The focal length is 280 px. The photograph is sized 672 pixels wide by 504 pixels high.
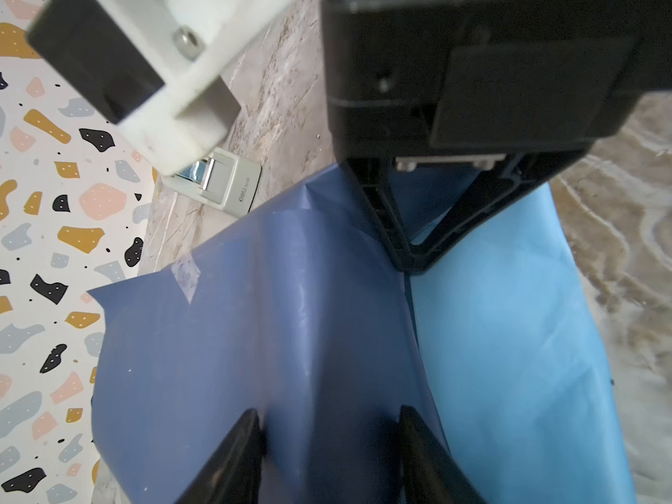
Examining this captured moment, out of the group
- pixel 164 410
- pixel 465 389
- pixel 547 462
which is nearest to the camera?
pixel 547 462

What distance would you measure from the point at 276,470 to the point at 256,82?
0.324 m

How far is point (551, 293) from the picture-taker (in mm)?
106

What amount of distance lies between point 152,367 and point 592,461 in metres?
0.207

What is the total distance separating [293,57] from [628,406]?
30.4 cm

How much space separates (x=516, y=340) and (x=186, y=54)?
14.2cm

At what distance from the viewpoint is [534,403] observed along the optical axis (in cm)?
10.1

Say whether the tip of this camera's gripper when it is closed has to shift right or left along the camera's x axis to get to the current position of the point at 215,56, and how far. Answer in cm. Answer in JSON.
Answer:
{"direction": "left", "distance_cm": 2.9}

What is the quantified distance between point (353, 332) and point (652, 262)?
103 mm

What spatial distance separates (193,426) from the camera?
0.129 metres

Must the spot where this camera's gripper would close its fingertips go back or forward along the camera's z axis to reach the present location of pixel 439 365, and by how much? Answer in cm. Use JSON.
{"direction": "forward", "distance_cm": 3.3}

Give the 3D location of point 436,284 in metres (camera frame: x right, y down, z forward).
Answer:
(0.047, 0.015, 0.133)

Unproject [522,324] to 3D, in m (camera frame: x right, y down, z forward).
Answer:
(0.073, 0.026, 0.109)

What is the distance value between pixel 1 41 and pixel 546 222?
65.4 centimetres

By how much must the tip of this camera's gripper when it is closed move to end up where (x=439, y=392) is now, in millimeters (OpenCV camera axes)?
(48, 3, 32)

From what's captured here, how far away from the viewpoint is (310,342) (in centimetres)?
7.7

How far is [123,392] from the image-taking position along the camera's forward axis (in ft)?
0.589

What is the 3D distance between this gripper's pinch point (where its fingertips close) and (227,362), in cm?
5.2

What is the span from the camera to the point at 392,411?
0.302 ft

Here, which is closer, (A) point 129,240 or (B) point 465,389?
(B) point 465,389

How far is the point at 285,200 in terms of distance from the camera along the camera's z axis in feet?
0.305

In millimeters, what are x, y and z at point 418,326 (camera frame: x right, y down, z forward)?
(39, 34, 135)

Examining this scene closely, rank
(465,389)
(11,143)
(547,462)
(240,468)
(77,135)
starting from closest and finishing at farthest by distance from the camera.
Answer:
(240,468)
(547,462)
(465,389)
(11,143)
(77,135)

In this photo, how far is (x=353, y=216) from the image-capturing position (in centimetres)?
10.3

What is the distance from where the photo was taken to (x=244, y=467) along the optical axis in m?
0.072

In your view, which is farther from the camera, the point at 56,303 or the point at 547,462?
the point at 56,303

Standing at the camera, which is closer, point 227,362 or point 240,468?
point 240,468
